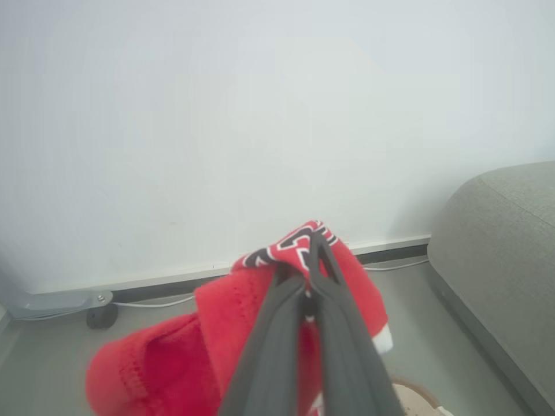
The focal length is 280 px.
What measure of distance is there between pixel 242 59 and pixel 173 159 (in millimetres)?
226

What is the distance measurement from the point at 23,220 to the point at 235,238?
41.6cm

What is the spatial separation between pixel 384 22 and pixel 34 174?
68.3cm

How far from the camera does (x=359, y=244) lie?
77.4cm

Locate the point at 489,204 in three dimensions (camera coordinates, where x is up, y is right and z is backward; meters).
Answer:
(0.007, 0.391, -0.473)

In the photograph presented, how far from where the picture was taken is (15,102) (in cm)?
48.3

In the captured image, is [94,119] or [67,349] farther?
[67,349]

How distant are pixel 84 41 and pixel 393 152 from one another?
0.595 m

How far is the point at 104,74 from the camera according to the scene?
1.579 ft

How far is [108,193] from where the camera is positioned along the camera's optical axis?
1.937ft

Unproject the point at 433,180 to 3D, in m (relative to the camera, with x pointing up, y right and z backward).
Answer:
(0.072, 0.403, -0.685)

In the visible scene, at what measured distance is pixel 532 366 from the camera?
0.372m

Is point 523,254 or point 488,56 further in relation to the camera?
point 488,56

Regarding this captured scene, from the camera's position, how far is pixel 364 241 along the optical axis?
30.27 inches

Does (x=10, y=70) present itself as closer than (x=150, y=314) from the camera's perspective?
Yes

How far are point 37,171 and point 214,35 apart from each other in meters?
0.399

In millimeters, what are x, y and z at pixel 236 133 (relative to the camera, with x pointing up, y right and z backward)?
(142, -77, -560)

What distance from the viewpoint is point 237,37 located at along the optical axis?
0.476 meters

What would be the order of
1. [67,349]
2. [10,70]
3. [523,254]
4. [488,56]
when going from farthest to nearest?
[67,349], [488,56], [10,70], [523,254]

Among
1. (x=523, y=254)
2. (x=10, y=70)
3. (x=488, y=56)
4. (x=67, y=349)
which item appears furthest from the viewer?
(x=67, y=349)

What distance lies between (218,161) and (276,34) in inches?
9.87

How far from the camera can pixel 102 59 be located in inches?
18.51

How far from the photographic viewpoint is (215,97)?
0.521 m
